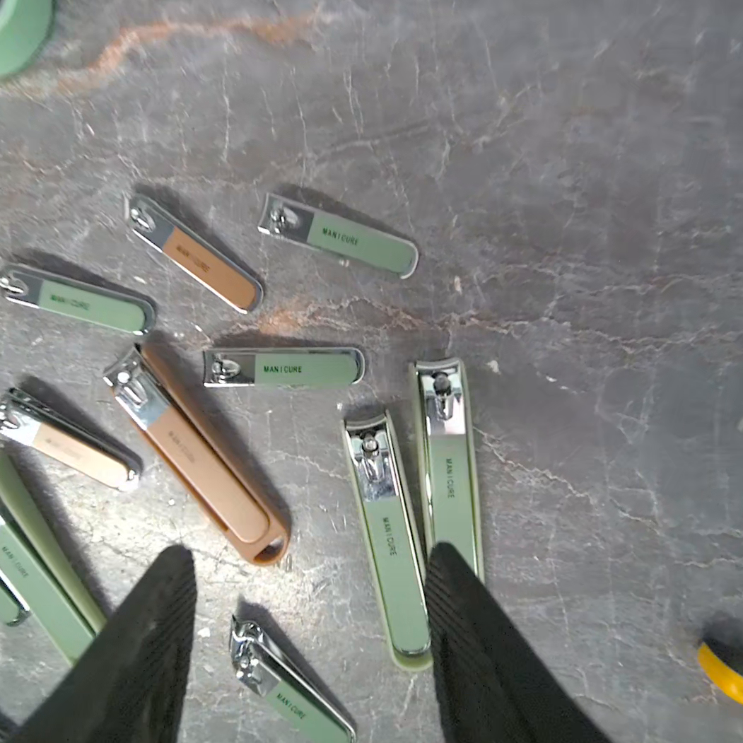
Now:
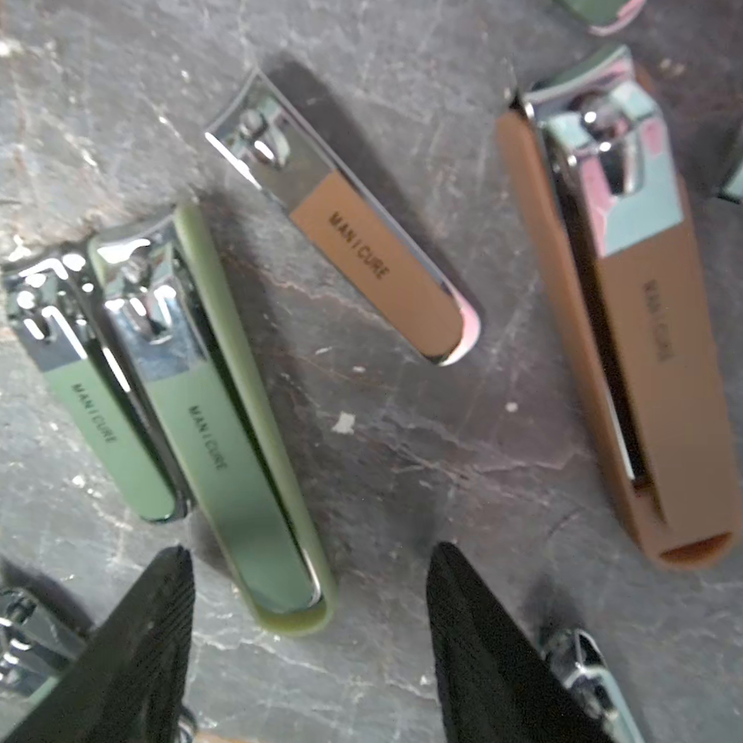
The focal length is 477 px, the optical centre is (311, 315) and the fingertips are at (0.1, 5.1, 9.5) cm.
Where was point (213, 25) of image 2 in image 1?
out of view
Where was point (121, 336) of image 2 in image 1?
out of view
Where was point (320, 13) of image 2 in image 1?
[36, 355]
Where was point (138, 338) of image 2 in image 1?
out of view
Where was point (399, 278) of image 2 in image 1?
[87, 457]
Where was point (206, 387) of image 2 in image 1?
[7, 535]
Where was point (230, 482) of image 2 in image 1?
[32, 583]
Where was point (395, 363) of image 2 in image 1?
[111, 496]
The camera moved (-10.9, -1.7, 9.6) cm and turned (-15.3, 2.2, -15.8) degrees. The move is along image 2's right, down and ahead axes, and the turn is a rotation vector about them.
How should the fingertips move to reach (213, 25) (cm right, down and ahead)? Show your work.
Match in image 1: out of view, so can't triangulate
Depth ≈ 8.2 cm
Right of the camera ≈ -1.7 cm
Down from the camera ≈ -4.6 cm
Offset = (right, down, depth) - fingertips = (-1.7, -4.6, 8.2) - (0.1, 5.1, 9.5) = (-1.8, -9.7, -1.3) cm
Between the fingers? no
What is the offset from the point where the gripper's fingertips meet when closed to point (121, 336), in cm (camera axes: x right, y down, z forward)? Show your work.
Match in image 1: out of view, so can't triangulate
Depth ≈ 8.9 cm
Right of the camera = (x - centre x) · depth / focal length = (121 - 311) · 8.9 / 477 = -3.5 cm
Down from the camera = (y - centre y) · depth / focal length = (336 - 315) · 8.9 / 477 = 0.4 cm
Offset = (right, down, depth) - fingertips = (-3.5, 0.4, 8.9) - (0.1, 5.1, 9.5) = (-3.6, -4.7, -0.6) cm
Between the fingers? no
